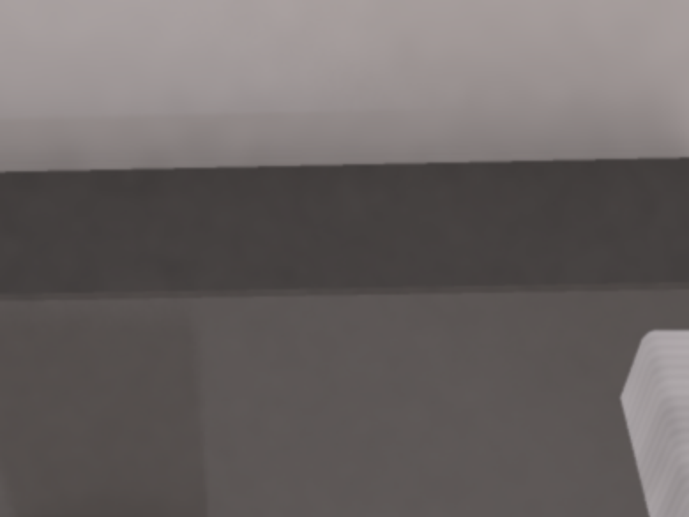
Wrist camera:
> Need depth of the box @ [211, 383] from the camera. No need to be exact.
205 mm
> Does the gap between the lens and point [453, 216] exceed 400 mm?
no
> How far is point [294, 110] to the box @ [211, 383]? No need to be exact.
49 mm
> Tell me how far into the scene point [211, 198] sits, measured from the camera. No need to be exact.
205 mm
